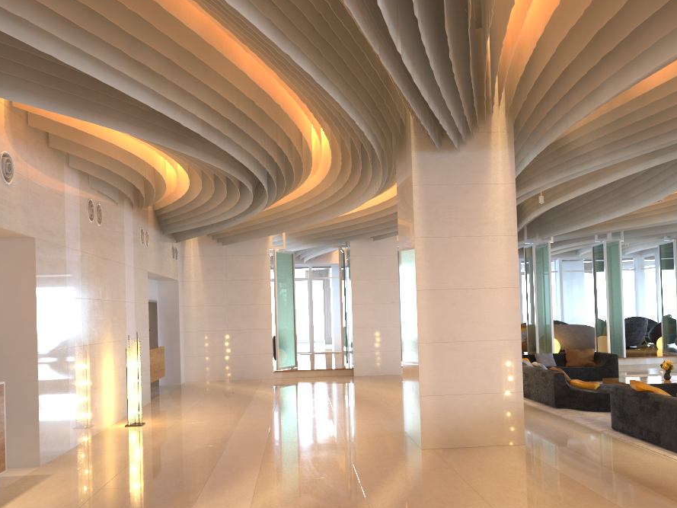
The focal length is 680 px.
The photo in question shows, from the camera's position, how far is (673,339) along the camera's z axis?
60.9 ft

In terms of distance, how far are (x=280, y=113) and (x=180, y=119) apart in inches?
68.4

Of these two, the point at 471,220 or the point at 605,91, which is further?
the point at 471,220

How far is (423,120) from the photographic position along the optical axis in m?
6.88

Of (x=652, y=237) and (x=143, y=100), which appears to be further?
(x=652, y=237)

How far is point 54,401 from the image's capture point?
26.6ft

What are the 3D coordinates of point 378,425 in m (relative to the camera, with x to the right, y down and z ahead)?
(0.58, 2.47, 9.61)

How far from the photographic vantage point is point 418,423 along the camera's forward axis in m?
7.96

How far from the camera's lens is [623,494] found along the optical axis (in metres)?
5.62

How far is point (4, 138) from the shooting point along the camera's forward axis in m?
7.10

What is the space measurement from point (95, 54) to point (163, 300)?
12334mm

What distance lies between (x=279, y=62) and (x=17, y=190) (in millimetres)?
3426

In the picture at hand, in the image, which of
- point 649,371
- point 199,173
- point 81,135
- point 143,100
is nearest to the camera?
point 143,100

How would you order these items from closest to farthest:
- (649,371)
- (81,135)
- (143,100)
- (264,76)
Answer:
(143,100) < (264,76) < (81,135) < (649,371)

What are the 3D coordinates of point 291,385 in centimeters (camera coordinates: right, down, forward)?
(-110, 306, 1555)

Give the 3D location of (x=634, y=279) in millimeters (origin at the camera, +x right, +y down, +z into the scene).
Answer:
(11453, 973, 25925)

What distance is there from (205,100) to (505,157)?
12.0ft

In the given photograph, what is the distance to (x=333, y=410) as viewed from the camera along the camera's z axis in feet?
37.1

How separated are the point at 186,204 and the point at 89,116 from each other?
708 centimetres

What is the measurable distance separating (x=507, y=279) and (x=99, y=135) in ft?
17.5

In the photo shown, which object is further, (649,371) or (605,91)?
(649,371)

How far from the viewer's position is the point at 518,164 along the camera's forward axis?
9.54 meters

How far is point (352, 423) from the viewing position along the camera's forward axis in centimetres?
989
